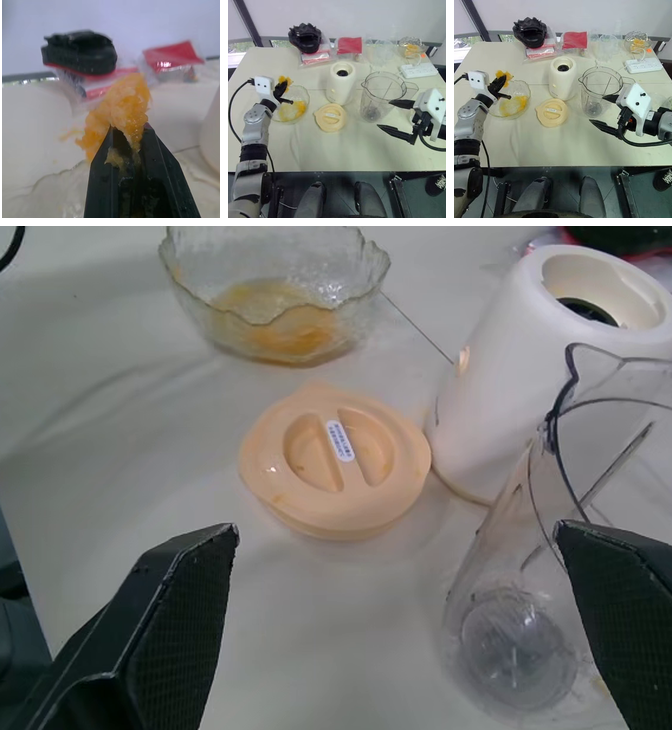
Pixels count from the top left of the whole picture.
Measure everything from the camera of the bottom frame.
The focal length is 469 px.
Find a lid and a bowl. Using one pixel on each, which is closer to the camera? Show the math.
Lid: pixel (336, 469), depth ≈ 32.3 cm
Bowl: pixel (274, 279), depth ≈ 44.9 cm
Compare the depths: 32.3 < 44.9
Closer to the camera: lid
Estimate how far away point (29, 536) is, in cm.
28.6
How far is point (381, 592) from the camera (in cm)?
30.1
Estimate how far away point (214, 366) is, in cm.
38.9
